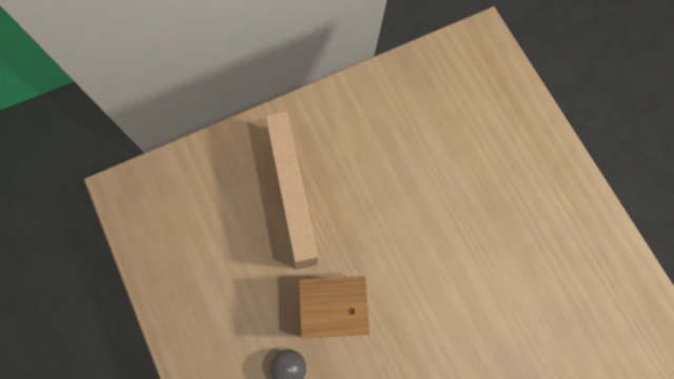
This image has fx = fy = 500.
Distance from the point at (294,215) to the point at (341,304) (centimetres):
10 centimetres
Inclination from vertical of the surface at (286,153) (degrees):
90°
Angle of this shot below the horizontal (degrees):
75°
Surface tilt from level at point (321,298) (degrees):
0°
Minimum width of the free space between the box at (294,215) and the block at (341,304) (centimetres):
2 centimetres
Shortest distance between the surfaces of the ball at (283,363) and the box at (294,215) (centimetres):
9 centimetres
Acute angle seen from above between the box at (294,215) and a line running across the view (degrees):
77°
